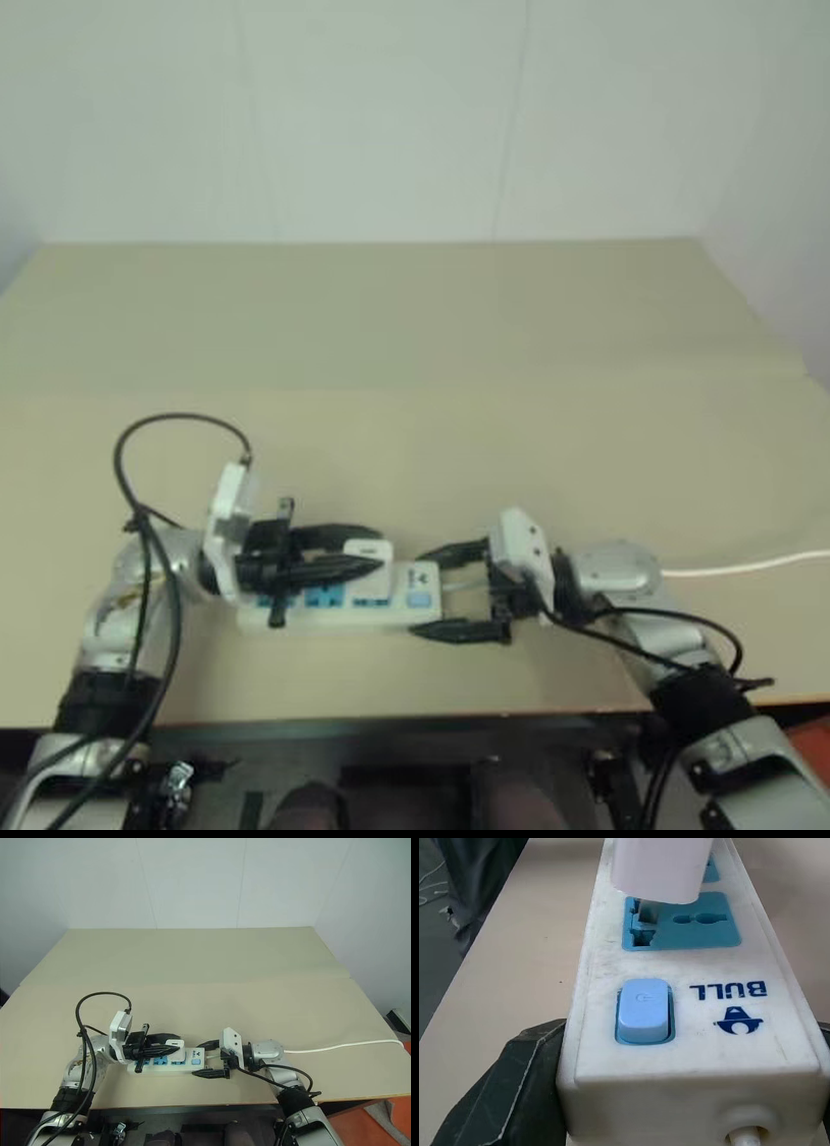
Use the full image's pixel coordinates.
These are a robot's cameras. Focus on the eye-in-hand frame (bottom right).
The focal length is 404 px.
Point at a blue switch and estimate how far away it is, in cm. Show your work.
Position in the image: (644, 1010)
Edges: (617, 1012), (672, 1012)
Apparent span = 672 - 617 = 55 px
Physical span ≈ 1.1 cm
Depth = focal length * physical span / apparent span = 404 * 1.1 / 55 = 8.1 cm
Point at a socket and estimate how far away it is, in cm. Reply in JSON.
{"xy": [682, 922], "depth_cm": 11.7}
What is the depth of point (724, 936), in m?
0.107
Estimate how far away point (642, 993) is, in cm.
8.7
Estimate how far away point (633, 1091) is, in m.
0.076
